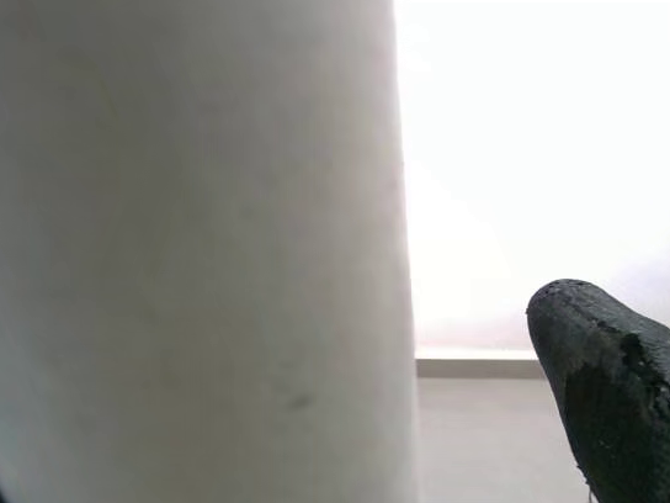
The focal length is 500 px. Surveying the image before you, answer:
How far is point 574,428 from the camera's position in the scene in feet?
0.264

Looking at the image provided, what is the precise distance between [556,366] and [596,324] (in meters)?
0.013

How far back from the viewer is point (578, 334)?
81 mm

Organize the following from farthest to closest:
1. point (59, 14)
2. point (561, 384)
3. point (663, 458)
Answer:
point (561, 384)
point (663, 458)
point (59, 14)

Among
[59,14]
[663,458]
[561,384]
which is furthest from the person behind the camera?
[561,384]

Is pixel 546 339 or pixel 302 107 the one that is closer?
pixel 302 107

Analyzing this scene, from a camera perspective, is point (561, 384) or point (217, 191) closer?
point (217, 191)

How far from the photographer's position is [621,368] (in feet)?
0.230

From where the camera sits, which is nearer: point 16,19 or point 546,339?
point 16,19

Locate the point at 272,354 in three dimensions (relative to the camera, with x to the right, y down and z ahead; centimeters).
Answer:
(-0.6, 1.0, 4.7)

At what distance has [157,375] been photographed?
0.045 m

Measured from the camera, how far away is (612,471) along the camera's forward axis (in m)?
0.070

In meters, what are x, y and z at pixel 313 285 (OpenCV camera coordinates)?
(-0.002, 0.003, 0.048)

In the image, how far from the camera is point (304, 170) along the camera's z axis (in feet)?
0.151

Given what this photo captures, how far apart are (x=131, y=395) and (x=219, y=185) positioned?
0.069ft

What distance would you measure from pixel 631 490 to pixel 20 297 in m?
0.080

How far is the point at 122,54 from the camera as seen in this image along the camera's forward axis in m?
0.039

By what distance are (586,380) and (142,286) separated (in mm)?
67

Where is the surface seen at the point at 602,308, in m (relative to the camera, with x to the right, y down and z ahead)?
(0.043, 0.009, 0.080)

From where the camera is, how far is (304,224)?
0.047 metres

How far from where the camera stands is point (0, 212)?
0.144ft
